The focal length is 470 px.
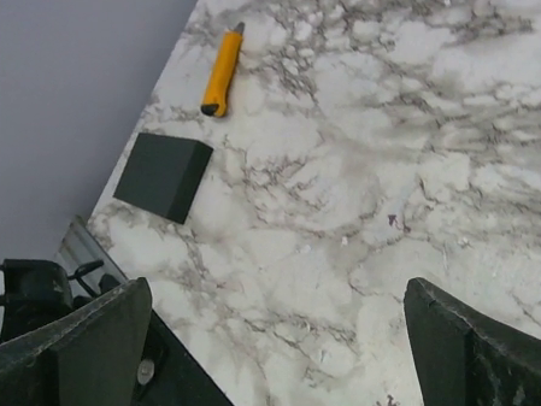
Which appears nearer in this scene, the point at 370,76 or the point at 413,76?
the point at 413,76

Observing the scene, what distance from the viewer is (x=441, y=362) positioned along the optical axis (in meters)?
0.108

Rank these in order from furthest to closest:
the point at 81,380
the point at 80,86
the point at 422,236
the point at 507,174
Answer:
the point at 80,86
the point at 422,236
the point at 507,174
the point at 81,380

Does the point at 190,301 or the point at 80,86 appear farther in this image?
the point at 80,86

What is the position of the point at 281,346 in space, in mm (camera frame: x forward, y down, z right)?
(400, 123, 9)

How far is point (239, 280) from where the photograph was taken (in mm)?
465

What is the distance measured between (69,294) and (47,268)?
0.036 m

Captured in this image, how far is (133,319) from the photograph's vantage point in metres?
0.134

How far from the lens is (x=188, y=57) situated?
70.9 centimetres

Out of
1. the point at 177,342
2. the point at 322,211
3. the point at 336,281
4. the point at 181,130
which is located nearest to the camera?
the point at 336,281

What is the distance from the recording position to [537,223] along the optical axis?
28.8 cm

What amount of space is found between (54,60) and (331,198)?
508 millimetres

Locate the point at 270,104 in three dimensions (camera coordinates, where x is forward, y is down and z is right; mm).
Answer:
(528, -108, 1)

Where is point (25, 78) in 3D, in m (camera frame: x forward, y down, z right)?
(0.692, -0.175, -0.346)

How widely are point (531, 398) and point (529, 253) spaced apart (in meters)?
0.251

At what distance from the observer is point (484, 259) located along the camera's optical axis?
11.94 inches

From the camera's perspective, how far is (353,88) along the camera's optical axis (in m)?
0.445

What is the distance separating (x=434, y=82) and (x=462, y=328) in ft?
1.068

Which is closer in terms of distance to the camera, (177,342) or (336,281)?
(336,281)

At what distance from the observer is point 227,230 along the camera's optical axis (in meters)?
0.505

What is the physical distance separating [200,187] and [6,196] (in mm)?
348

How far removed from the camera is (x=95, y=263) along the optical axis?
23.86 inches

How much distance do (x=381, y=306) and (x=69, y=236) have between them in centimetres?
60.7
